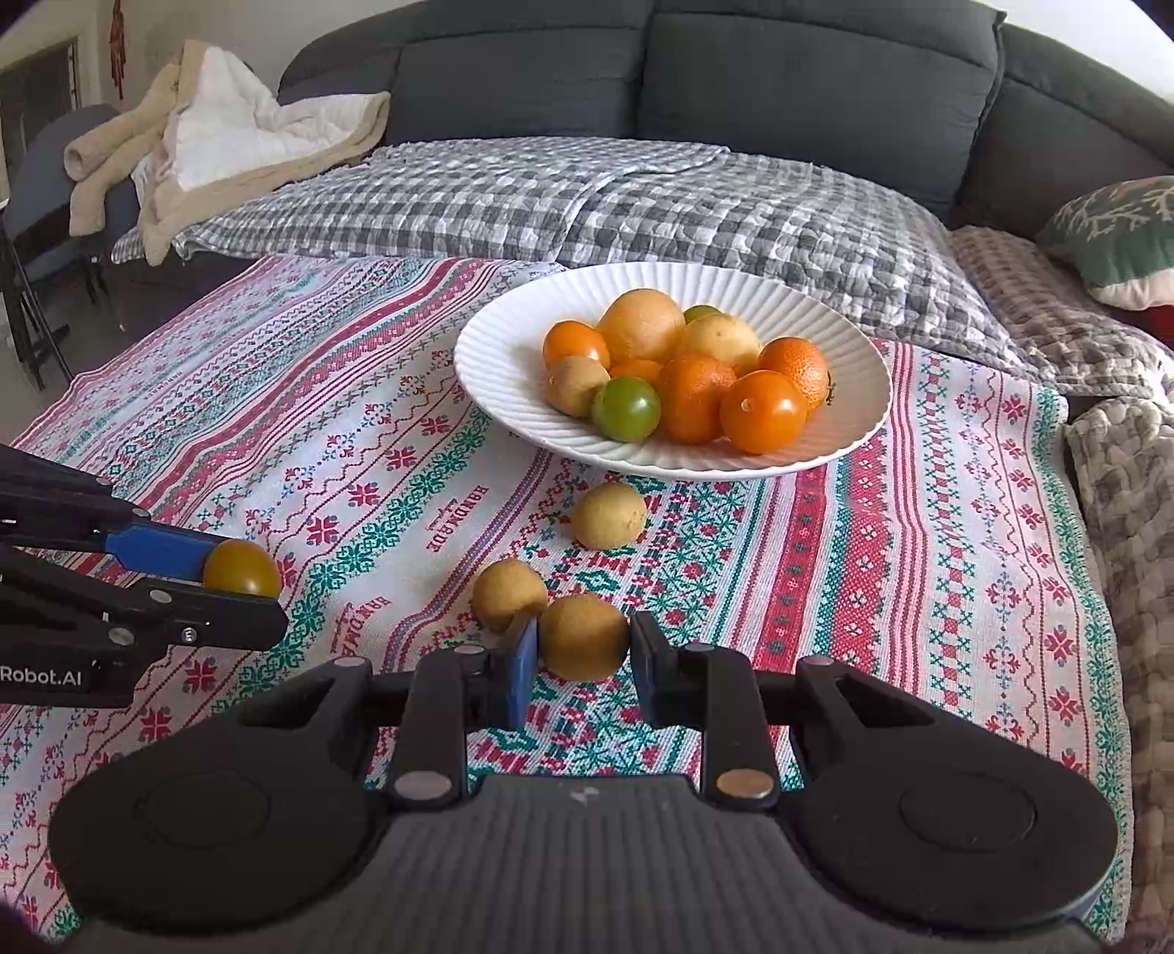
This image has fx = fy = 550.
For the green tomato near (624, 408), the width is 2.7 cm.
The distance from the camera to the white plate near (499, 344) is 26.7 cm.
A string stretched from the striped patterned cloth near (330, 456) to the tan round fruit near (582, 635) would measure 17.7 cm.
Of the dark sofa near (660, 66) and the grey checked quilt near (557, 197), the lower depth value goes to the grey checked quilt.
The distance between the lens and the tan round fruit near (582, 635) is 13.3 cm.
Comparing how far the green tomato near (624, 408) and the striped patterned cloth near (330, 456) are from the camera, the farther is the striped patterned cloth.
